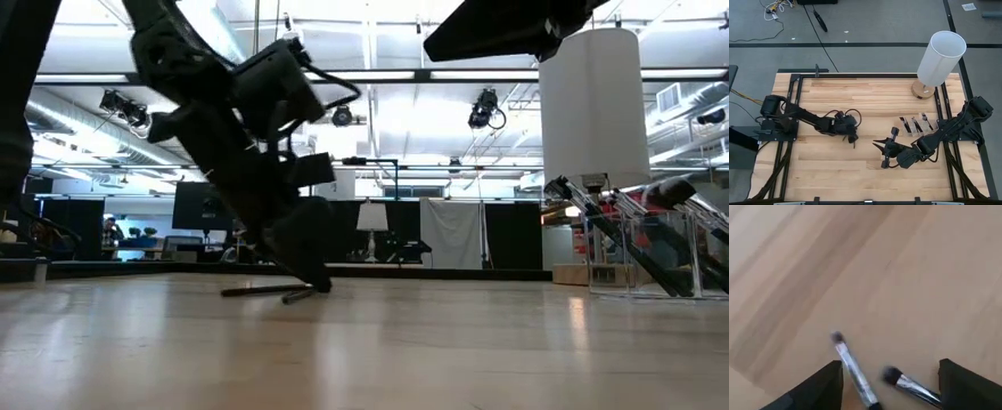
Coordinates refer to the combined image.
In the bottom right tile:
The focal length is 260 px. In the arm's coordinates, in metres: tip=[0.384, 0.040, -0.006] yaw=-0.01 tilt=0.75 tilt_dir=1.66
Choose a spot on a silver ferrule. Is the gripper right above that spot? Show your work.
Silver ferrule: at (854, 378)
Where the gripper would land: (891, 374)
Offset right in the image ~ -0.016 m
Offset up in the image ~ -0.002 m
Image right, in the arm's axes = (cos(yaw), sin(yaw)) = (cos(-0.01), sin(-0.01)) = (1.000, -0.010)
Image up, in the arm's axes = (-sin(yaw), cos(yaw)) = (0.010, 1.000)
Move = offset right * image right + offset up * image up = -0.016 * (1.000, -0.010) + (-0.002) * (0.010, 1.000) = (-0.016, -0.002) m
New position = tip + move = (0.384, 0.040) + (-0.016, -0.002) = (0.368, 0.038) m
Distance to move = sqrt((-0.016)**2 + (-0.002)**2) = 0.016 m
Lined up (within 0.02 m)? 0.016 < 0.02, so yes
